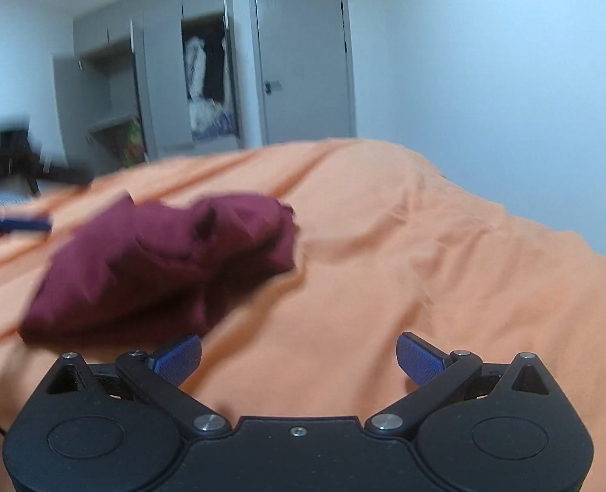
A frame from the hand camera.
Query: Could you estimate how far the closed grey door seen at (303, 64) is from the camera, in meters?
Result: about 2.571 m
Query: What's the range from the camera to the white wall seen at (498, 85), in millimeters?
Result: about 1297 mm
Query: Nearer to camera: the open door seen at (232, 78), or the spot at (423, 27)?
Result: the spot at (423, 27)
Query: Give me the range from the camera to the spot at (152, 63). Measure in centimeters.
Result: about 227.1 cm
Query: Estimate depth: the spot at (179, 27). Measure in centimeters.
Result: about 215.6 cm
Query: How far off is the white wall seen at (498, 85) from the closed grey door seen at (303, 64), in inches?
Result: about 74.0 in
